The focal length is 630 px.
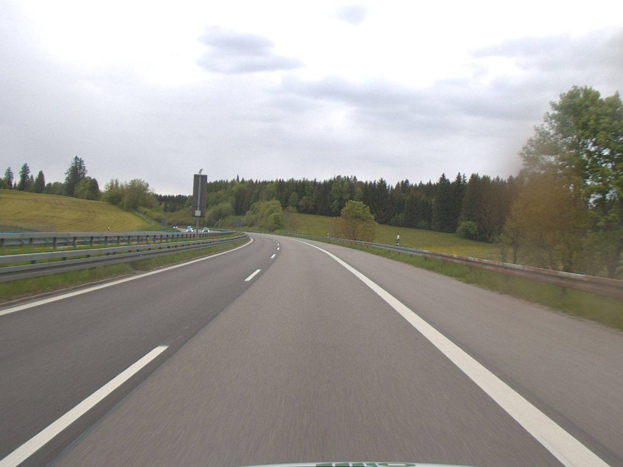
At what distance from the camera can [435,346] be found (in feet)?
27.6

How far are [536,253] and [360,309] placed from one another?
18.6 m

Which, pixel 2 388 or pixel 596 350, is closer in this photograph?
pixel 2 388

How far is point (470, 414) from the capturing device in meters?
5.25

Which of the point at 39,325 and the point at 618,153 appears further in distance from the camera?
the point at 618,153

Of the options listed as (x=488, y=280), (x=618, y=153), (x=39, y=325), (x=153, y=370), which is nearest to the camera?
(x=153, y=370)

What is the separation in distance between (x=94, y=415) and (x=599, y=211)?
25416mm

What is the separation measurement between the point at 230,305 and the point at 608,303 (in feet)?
24.8

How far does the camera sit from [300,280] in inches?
786

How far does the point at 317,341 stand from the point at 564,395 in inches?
149

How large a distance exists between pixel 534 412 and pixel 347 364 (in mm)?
2572

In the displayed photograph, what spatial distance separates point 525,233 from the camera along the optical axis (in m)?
33.6

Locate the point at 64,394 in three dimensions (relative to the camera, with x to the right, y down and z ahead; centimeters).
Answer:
(-235, 145, 606)

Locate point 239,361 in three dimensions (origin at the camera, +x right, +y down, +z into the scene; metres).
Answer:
(-0.85, 1.45, 7.52)

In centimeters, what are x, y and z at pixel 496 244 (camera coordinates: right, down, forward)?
(1010, 56, 3404)

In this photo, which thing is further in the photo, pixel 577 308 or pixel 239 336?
pixel 577 308

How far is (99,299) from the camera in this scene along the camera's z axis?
14.5m

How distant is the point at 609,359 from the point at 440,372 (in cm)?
234

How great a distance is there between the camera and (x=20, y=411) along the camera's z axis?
18.1 feet

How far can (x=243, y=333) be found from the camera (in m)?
9.58

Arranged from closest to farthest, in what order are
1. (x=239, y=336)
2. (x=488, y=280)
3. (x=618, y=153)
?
(x=239, y=336) < (x=488, y=280) < (x=618, y=153)

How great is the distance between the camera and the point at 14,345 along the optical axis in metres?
8.66

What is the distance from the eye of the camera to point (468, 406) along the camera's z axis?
17.9 feet
